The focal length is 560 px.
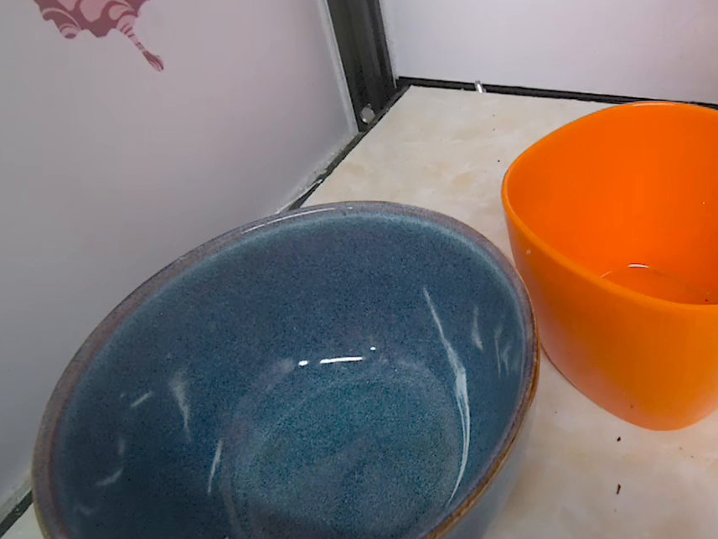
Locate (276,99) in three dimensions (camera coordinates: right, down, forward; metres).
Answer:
(-0.052, -0.112, 0.436)

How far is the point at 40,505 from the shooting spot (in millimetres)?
152

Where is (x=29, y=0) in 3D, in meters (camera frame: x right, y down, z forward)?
(-0.138, -0.110, 0.303)

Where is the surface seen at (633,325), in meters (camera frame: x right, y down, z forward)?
(0.082, 0.015, 0.153)

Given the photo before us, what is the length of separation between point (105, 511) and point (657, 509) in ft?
0.537

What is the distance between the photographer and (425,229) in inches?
8.00

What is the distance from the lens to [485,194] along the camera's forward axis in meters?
0.334

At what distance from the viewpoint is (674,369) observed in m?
0.159

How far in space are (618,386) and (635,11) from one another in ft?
1.012

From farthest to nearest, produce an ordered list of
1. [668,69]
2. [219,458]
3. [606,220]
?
[668,69] > [606,220] > [219,458]

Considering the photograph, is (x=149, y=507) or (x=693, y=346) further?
(x=149, y=507)

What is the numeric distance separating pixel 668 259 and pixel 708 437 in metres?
0.089

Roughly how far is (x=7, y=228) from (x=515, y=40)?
344mm

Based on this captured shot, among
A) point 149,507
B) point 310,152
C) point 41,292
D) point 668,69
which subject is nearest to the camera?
point 149,507

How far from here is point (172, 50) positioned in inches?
14.43

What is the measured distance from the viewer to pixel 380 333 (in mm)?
230

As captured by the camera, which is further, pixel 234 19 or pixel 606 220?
pixel 234 19

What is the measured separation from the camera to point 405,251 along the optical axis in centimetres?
21.3

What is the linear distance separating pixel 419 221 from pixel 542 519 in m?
0.106

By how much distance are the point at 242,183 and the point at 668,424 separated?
31.9 cm

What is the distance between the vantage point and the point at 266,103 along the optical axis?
1.408 feet

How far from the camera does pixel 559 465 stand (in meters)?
0.187

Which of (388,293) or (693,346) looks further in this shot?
(388,293)
